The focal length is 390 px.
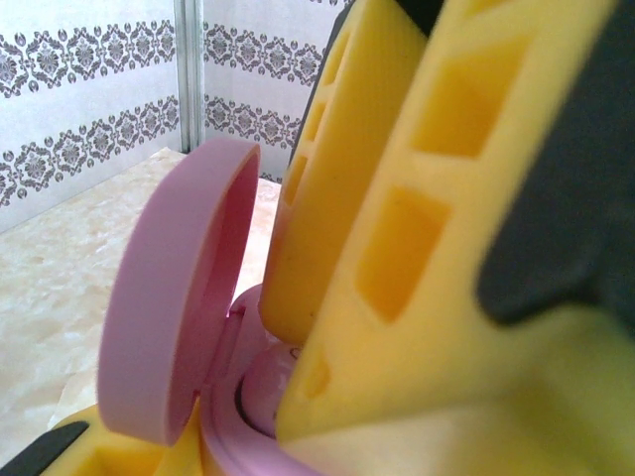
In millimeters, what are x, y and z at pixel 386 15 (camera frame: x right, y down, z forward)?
(12, -37, 63)

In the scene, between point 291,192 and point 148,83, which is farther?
point 148,83

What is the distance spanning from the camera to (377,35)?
0.064m

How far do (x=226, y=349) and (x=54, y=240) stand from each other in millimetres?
567

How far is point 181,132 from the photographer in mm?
827

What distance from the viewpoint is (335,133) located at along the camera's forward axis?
2.60 inches

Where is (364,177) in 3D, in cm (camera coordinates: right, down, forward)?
(0.9, -1.1, 6.8)

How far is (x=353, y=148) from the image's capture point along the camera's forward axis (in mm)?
67

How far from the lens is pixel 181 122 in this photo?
81.3 cm

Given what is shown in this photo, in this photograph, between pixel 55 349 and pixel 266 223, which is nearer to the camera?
pixel 55 349

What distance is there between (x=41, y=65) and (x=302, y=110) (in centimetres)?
41.0

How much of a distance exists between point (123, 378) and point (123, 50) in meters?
0.716

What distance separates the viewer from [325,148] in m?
0.066

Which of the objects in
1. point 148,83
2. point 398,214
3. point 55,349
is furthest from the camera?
point 148,83

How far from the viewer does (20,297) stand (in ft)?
1.461

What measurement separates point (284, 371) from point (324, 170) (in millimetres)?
35

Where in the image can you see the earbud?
(260, 383)

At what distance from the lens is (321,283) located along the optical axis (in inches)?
2.80

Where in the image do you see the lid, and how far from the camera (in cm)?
(168, 307), 4.9 cm
